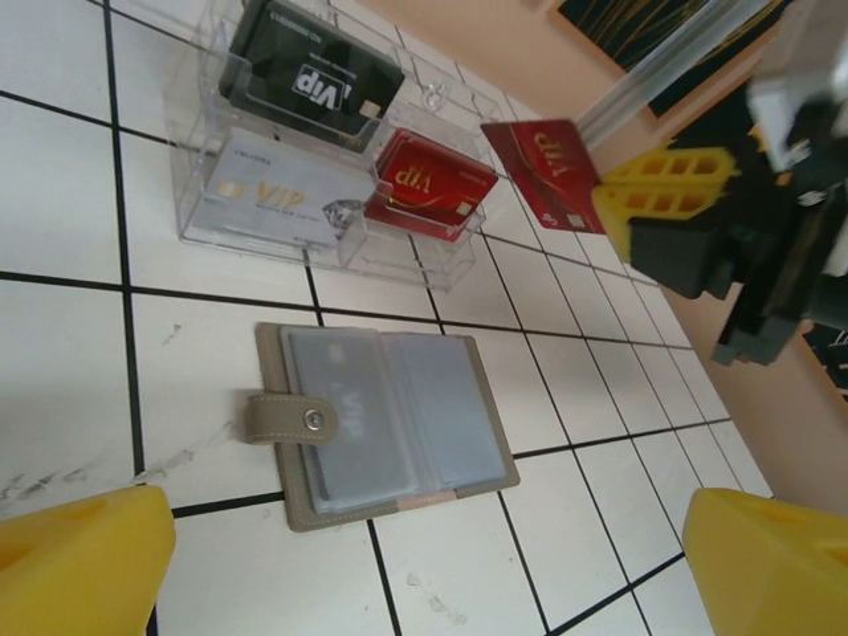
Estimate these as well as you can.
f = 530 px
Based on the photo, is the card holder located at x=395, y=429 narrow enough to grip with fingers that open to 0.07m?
No.

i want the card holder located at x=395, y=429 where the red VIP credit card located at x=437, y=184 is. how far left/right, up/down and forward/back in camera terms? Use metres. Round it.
Right by 0.02m / up by 0.15m / forward by 0.06m.

